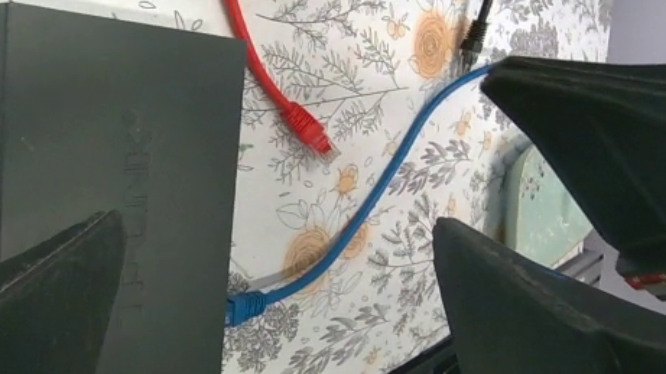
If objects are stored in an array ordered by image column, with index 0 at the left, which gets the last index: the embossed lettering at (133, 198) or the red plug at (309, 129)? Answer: the red plug
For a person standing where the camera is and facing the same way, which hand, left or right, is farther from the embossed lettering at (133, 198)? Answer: right
